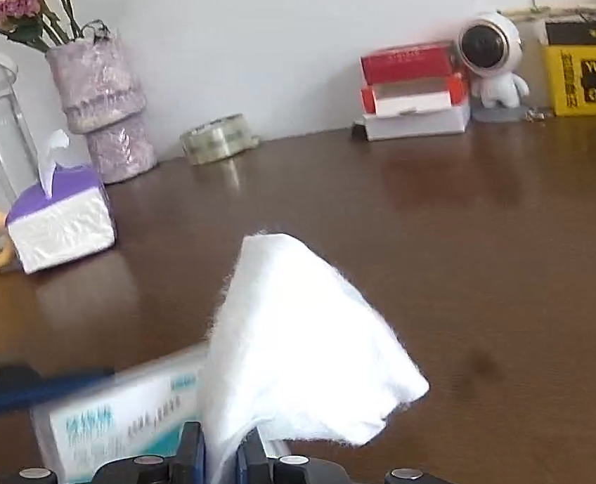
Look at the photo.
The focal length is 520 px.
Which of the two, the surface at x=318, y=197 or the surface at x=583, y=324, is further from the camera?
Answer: surface at x=318, y=197
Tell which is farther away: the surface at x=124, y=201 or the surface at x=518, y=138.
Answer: surface at x=124, y=201
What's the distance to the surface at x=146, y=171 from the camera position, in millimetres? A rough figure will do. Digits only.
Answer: 771
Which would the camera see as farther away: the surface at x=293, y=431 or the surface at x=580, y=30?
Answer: surface at x=580, y=30
